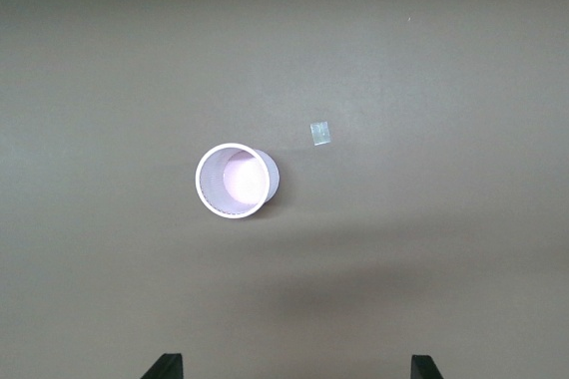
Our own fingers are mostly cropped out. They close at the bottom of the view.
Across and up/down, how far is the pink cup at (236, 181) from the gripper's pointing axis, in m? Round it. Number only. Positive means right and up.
-0.12, 0.08
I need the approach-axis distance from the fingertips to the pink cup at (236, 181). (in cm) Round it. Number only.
40
